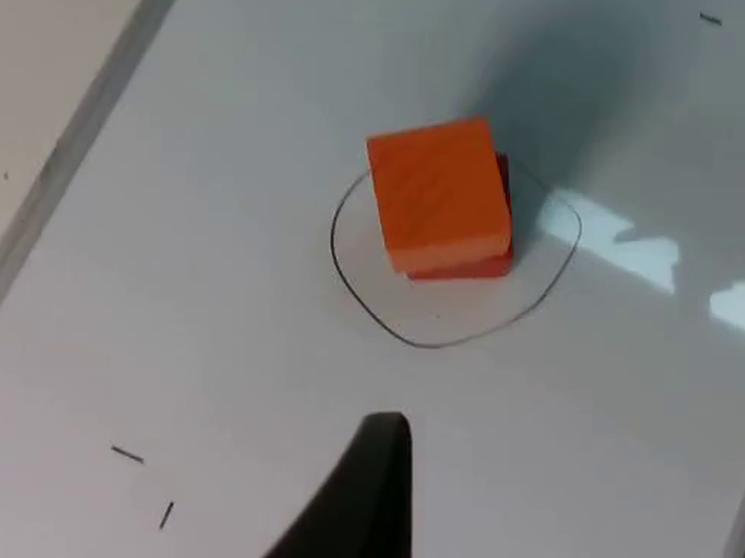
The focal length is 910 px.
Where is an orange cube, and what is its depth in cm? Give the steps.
Location: (437, 180)
Edges: (379, 208), (502, 184)
Span in the image = sqrt((502 - 379)**2 + (208 - 184)**2) = 125 px
Actual span ~ 4.9 cm
Depth = focal length * actual span / span in the image = 910 * 4.9 / 125 = 35.7 cm
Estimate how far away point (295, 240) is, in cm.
45.7
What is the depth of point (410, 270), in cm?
38.5
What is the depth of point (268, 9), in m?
0.492
